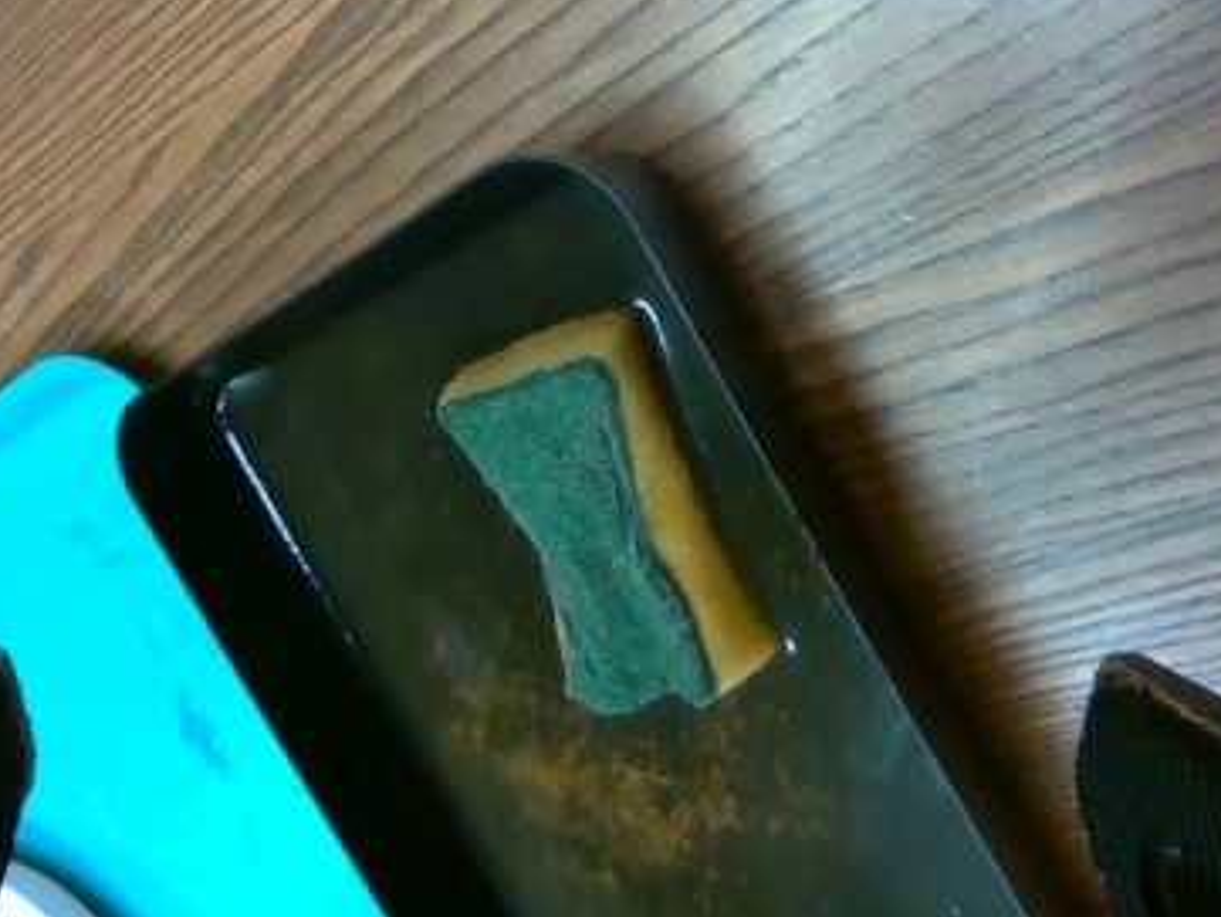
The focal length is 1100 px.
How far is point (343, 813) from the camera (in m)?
0.325
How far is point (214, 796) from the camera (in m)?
0.414
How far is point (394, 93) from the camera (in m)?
0.286
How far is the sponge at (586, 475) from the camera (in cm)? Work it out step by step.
Real size ≈ 9.5 cm
Edges: (522, 339), (694, 703)
Apparent size = sqrt((694 - 522)^2 + (703 - 339)^2) = 403 px
Distance from the camera = focal length * real size / apparent size = 1100 * 9.5 / 403 = 25.9 cm
